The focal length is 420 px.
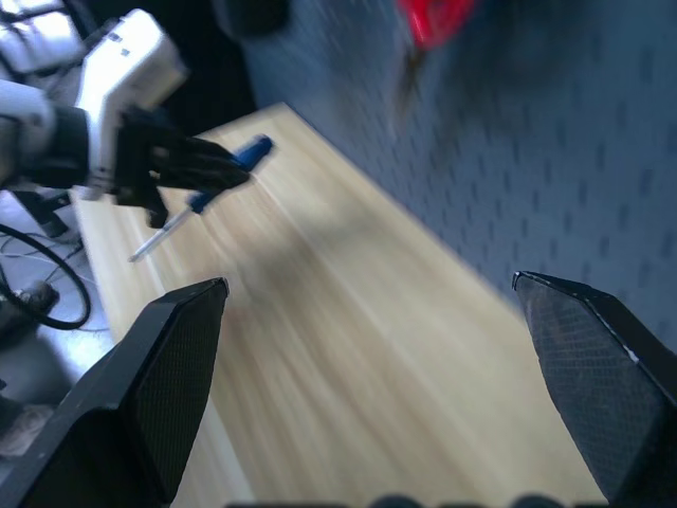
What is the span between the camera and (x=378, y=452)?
0.276 m

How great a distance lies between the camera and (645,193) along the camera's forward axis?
0.200m

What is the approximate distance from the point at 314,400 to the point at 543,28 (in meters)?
0.265

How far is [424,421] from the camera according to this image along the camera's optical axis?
28.6cm

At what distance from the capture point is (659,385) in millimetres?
61

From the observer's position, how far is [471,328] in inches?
12.86

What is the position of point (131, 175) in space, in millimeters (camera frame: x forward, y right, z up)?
(273, -133, 52)

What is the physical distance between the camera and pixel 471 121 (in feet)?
0.908

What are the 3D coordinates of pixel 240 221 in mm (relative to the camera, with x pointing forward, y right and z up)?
(428, -95, 33)

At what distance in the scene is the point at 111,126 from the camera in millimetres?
251

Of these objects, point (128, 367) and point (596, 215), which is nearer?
point (128, 367)

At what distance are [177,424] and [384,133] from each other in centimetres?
34.8

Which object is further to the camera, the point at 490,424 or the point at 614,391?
the point at 490,424

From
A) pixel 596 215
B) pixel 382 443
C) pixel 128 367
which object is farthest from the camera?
pixel 382 443

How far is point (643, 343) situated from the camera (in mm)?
67

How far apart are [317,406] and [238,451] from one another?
6.1 cm

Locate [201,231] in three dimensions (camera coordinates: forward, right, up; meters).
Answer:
(0.425, -0.135, 0.023)

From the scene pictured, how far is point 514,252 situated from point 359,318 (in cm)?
12.9

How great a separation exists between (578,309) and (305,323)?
0.276 metres

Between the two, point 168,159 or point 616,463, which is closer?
point 616,463

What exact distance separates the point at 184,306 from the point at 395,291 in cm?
28.7

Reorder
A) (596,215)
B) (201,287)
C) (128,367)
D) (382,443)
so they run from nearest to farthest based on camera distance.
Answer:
(128,367)
(201,287)
(596,215)
(382,443)

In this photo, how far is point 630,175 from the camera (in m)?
0.202
